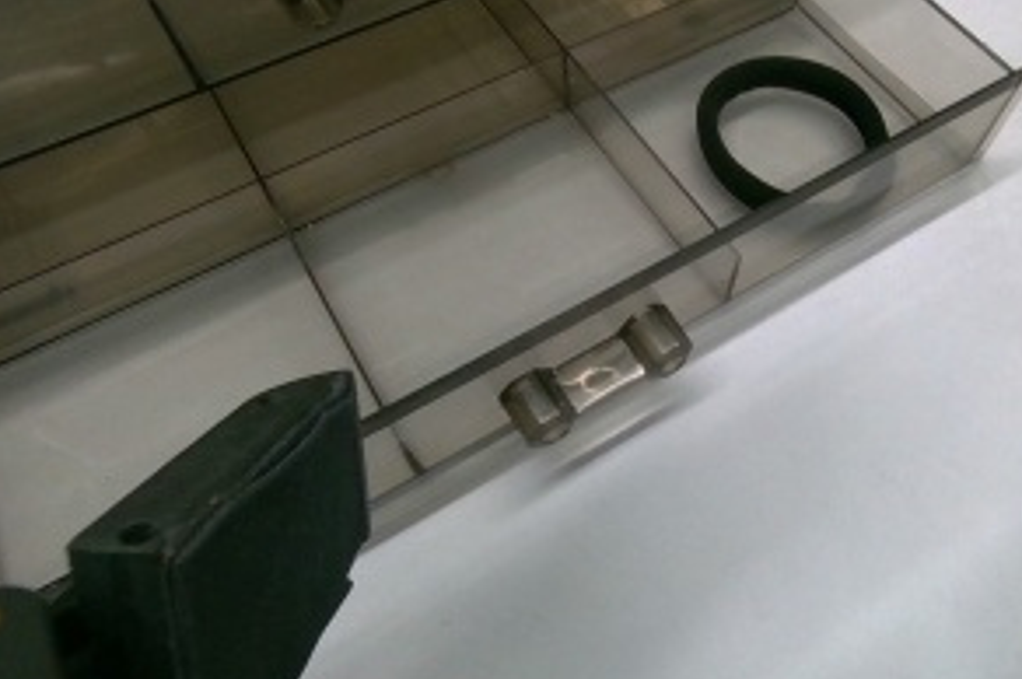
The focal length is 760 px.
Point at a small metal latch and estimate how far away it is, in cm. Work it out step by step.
Location: (551, 397)
Edge pixels: (513, 423), (680, 327)
Size in pixels = sqrt((680 - 513)^2 + (423 - 327)^2) = 193 px
Real size ≈ 3.5 cm
Distance = focal length * real size / size in pixels = 760 * 3.5 / 193 = 13.8 cm
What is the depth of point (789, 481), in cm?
14.6
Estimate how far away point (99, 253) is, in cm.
15.6
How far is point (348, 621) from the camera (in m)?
0.13
